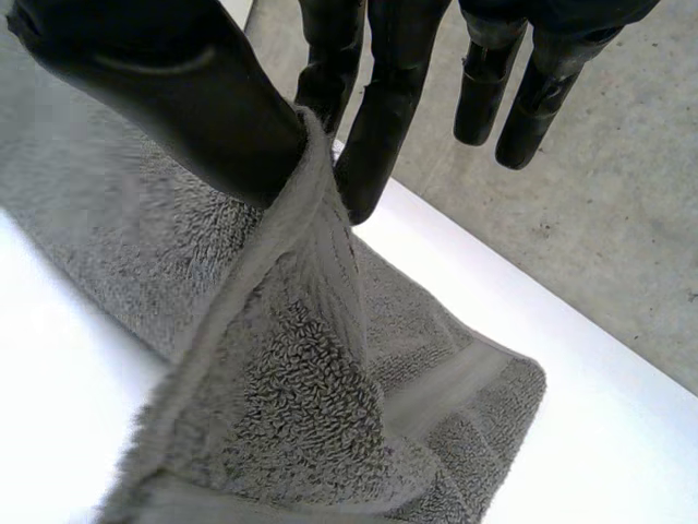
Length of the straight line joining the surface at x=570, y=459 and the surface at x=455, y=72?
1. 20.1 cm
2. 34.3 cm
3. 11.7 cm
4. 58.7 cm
4
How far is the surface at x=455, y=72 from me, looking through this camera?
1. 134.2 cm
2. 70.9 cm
2
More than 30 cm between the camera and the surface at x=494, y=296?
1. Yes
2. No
1
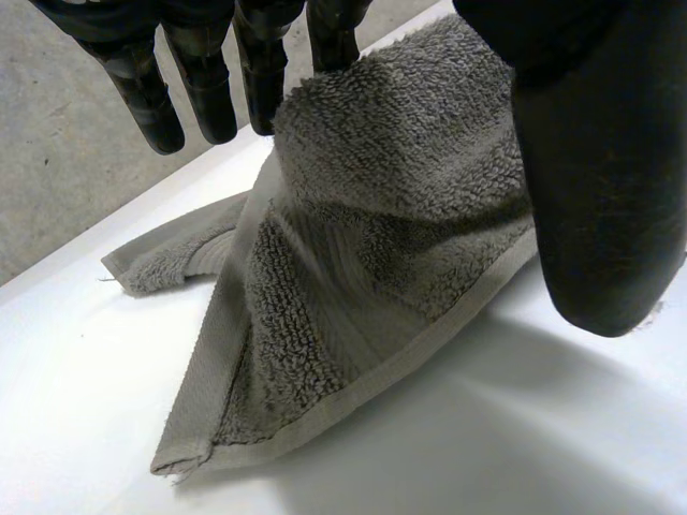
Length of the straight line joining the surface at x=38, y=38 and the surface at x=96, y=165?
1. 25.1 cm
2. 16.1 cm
2
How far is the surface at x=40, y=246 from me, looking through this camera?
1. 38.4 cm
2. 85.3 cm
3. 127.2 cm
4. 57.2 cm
4
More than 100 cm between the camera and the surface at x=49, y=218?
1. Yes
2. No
2
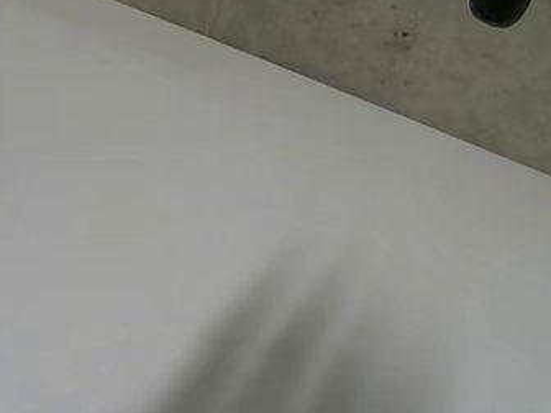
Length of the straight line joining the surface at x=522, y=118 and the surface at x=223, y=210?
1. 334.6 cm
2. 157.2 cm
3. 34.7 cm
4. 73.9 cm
3
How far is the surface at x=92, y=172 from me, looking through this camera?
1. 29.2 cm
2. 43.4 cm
2
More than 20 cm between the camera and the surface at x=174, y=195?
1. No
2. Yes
2
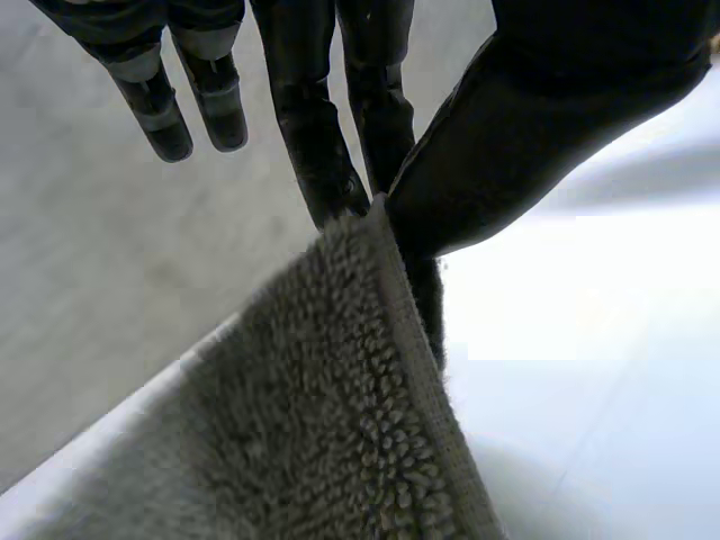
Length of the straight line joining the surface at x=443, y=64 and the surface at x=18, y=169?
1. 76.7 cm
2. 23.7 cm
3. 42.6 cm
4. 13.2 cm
1
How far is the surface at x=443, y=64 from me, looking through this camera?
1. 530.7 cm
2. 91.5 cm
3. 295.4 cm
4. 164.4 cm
2
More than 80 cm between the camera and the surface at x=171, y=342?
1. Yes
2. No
2
